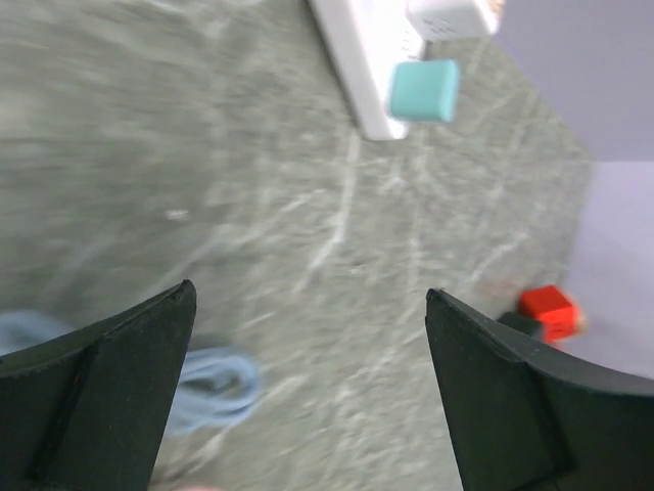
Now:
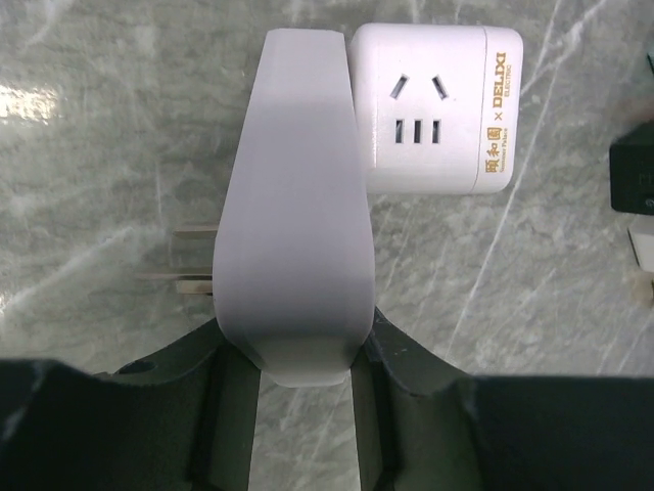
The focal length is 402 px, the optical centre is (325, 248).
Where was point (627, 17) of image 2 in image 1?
[499, 264]
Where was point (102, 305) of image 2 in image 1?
[275, 413]
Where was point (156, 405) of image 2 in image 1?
on the gripper
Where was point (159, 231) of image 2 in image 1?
[303, 378]
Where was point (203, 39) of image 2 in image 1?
[338, 296]
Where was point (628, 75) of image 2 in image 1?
[498, 290]
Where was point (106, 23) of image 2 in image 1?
[310, 294]
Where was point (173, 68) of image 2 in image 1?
[325, 309]
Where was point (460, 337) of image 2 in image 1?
[405, 432]
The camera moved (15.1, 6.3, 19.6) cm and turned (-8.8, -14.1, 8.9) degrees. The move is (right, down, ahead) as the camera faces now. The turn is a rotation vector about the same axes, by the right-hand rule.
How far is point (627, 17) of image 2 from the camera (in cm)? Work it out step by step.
Same point in image 1: (499, 264)
Lens distortion: small
Corrected for the turn = (499, 264) rotated by (8.8, 14.1, -8.9) degrees = (632, 159)
Shift in y = 159 - 17 = 142 px
Pixels from centre = 159 - 248 = -89 px
Depth = (focal length * move down - pixels from centre * move ahead) / shift = (402 * 6.3 - (-89) * 19.6) / 142 = (2532.6 - (-1744.4)) / 142 = 4277 / 142 = 30.1 cm
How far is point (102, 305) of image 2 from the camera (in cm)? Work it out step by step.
Same point in image 1: (275, 413)
Lens distortion: small
Corrected for the turn = (275, 413) rotated by (8.8, 14.1, -8.9) degrees = (395, 343)
Shift in x = 395 - 102 = 293 px
Pixels from centre = 395 - 325 = 70 px
Depth = (focal length * move right - pixels from centre * move ahead) / shift = (402 * 15.1 - 70 * 19.6) / 293 = (6070.2 - 1372) / 293 = 4698.2 / 293 = 16.0 cm
